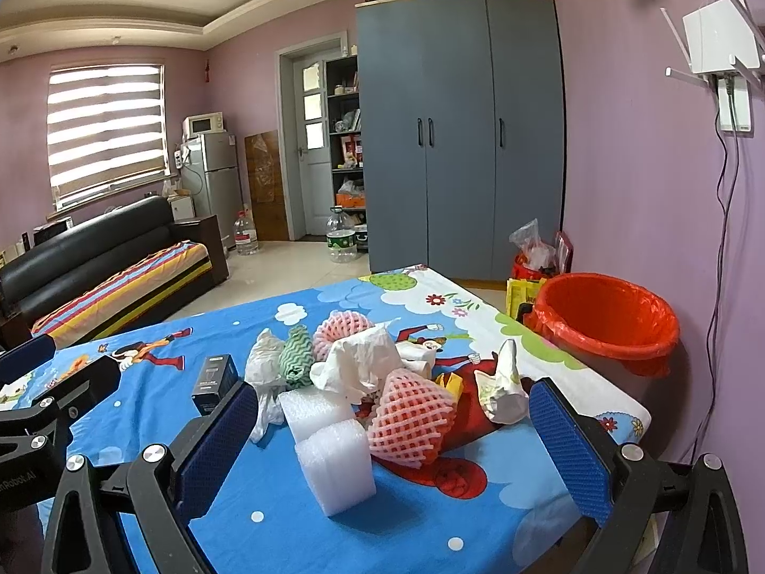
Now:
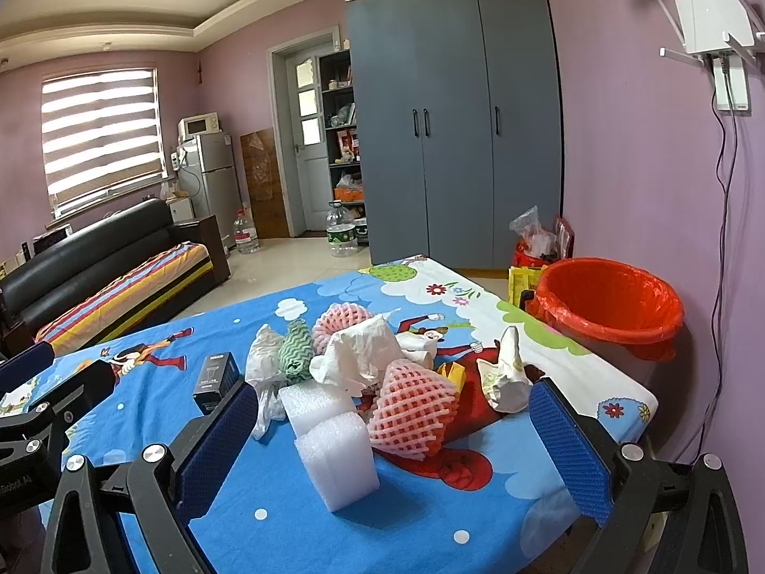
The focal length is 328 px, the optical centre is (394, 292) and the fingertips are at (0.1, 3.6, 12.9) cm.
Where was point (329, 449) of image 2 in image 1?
[330, 455]
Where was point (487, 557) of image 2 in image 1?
[480, 565]
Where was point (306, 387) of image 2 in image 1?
[306, 393]
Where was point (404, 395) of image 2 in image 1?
[404, 404]
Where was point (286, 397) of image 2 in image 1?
[286, 402]
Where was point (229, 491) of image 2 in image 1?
[225, 493]
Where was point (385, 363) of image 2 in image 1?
[385, 373]
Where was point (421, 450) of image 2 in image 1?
[418, 458]
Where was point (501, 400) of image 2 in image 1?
[498, 411]
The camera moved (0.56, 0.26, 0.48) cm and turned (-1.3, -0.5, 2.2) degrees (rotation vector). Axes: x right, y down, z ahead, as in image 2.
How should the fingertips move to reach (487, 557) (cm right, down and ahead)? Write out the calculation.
Match in image 1: (480, 565)
Lens distortion: too large to triangulate
Estimated depth ≈ 18.0 cm
Right of the camera ≈ 7.0 cm
Down from the camera ≈ 20.2 cm
Offset = (right, down, depth) − fingertips = (7.0, 20.2, 18.0) − (0.1, 3.6, 12.9) = (6.9, 16.6, 5.1) cm
Is that point where the fingertips would close? no
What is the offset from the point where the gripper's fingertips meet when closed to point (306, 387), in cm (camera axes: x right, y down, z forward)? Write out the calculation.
Match in image 1: (306, 393)
Lens distortion: small
With the camera's turn undone = (306, 393) rotated by (1.3, 0.5, -2.2) degrees = (313, 388)
Disparity in x = 313 − 306 = 7 px, too small to triangulate
Estimated depth ≈ 30.9 cm
Right of the camera ≈ -8.8 cm
Down from the camera ≈ 9.6 cm
Offset = (right, down, depth) − fingertips = (-8.8, 9.6, 30.9) − (0.1, 3.6, 12.9) = (-8.9, 6.0, 18.0) cm
Is that point where the fingertips would close? no
